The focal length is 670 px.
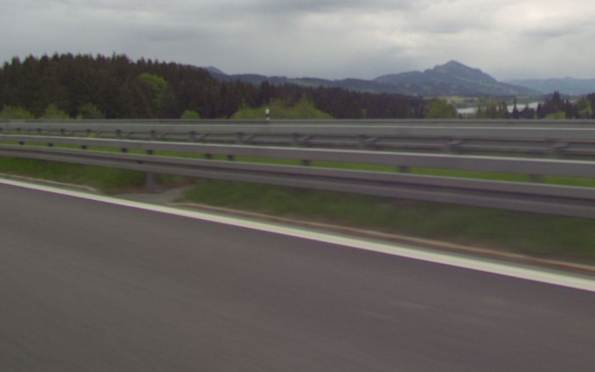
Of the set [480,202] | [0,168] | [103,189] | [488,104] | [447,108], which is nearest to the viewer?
[480,202]

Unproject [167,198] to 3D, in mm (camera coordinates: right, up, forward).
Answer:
(-2422, -198, 13758)

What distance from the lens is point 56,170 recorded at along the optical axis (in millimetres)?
17097

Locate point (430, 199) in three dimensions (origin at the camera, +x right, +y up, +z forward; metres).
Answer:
(1.58, -0.16, 7.91)

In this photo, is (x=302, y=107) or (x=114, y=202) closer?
(x=114, y=202)

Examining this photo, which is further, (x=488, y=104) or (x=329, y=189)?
(x=488, y=104)

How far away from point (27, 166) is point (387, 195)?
40.4ft

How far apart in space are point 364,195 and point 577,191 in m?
2.71

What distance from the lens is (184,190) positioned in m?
12.3

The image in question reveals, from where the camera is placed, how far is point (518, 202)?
6983 mm

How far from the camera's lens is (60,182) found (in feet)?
52.1

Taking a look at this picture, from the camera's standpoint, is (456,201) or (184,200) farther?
(184,200)

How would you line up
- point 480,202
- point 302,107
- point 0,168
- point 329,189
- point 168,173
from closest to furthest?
point 480,202 < point 329,189 < point 168,173 < point 0,168 < point 302,107

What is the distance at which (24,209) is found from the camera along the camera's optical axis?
40.7ft

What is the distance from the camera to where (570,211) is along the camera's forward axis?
254 inches

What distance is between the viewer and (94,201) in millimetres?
13141

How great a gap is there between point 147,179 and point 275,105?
1361 inches

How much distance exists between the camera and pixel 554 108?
31679mm

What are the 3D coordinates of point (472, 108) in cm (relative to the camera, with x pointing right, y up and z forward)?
(933, 397, 3493)

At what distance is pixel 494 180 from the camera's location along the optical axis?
8571 mm

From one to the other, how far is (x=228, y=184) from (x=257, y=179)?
0.76m

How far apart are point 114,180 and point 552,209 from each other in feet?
32.8

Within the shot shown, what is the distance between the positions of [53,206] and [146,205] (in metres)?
1.52
